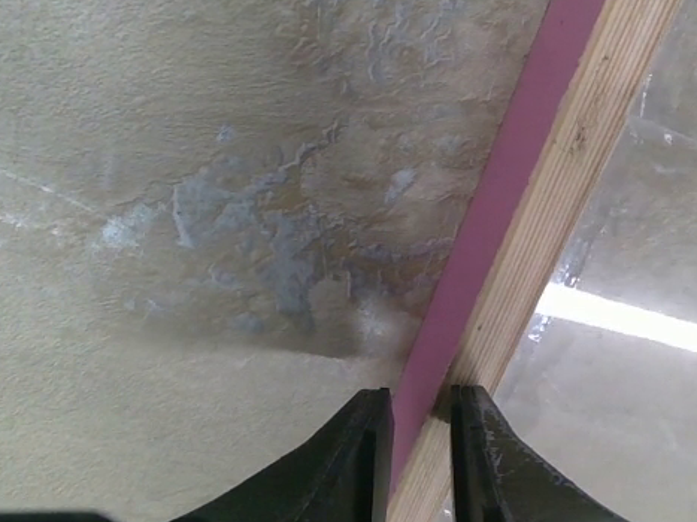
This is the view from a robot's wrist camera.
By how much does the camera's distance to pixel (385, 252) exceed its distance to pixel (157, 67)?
2.5 centimeters
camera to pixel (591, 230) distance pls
15.5 centimeters
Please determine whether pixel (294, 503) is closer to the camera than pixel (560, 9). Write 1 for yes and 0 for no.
1
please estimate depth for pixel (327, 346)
15.7 centimeters
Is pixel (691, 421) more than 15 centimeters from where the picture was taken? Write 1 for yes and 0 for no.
1
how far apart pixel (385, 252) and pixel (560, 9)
6.3 centimeters
